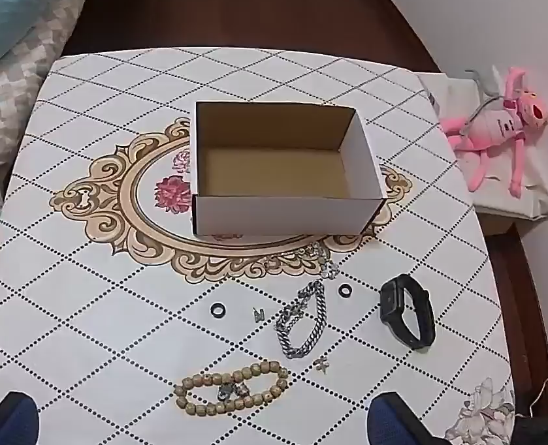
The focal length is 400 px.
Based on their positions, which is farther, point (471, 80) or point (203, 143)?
point (471, 80)

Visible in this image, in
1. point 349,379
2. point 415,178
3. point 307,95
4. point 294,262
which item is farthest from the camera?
point 307,95

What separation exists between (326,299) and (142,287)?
7.06 inches

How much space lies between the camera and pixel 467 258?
1.456 ft

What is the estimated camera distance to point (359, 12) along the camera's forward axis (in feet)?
5.118

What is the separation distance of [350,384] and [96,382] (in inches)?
9.17

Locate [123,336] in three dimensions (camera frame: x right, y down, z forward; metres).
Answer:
(-0.135, 0.102, 0.333)

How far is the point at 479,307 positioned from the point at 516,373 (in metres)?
0.664

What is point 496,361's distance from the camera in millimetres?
384

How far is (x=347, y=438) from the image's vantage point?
1.057 feet

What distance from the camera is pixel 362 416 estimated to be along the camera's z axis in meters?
0.335

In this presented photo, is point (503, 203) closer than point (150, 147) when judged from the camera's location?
No

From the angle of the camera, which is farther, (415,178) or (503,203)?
(503,203)

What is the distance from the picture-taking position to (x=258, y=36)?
1330mm

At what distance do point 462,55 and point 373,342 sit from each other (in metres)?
1.143

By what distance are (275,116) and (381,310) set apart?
0.229 metres

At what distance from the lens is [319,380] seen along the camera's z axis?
0.345 m

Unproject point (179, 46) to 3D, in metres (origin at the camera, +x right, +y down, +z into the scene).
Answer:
(-0.292, -0.609, 1.246)

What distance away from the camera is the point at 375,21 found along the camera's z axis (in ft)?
5.051

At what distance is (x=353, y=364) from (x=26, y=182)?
405 mm

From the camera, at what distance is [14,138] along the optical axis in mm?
462

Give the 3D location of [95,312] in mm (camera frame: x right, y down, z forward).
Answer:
(-165, 82, 339)

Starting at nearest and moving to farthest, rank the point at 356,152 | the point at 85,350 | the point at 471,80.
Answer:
the point at 85,350
the point at 356,152
the point at 471,80
